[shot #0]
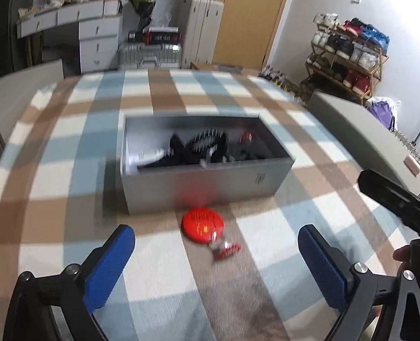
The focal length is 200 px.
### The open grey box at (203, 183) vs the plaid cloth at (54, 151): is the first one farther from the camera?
No

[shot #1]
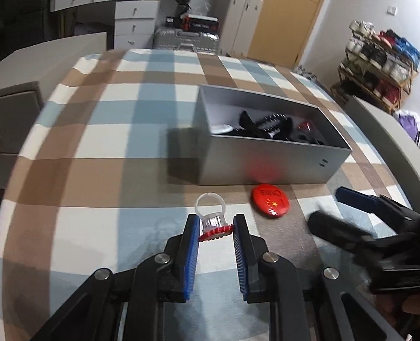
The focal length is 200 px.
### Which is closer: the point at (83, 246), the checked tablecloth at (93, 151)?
The point at (83, 246)

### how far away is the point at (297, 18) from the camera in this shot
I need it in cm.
163.0cm

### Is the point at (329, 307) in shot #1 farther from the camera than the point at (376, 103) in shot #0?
No

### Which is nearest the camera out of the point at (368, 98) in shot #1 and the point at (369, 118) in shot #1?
The point at (369, 118) in shot #1

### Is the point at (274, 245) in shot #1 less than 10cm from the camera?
No

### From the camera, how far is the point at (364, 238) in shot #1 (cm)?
9.2cm

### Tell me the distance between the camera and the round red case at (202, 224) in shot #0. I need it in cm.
19.6cm

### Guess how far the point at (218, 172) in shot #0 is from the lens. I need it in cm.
18.4cm

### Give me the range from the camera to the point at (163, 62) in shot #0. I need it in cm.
126.4cm

